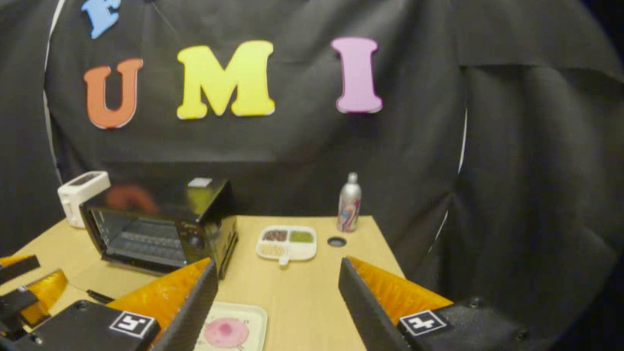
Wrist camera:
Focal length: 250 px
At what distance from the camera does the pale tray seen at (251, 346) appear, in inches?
13 inches
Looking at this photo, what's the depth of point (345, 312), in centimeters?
43 centimeters
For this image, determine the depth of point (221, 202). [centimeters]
55 centimeters
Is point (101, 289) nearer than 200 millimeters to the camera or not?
nope
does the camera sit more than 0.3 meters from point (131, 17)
yep
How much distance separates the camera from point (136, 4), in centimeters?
53 centimeters
